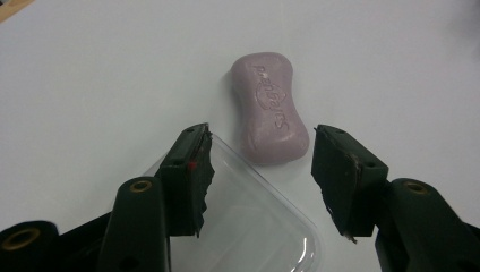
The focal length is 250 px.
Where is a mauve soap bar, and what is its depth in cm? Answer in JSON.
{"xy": [275, 141], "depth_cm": 17.1}
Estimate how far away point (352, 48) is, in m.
0.232
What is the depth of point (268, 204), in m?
0.185
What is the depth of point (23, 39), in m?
0.238
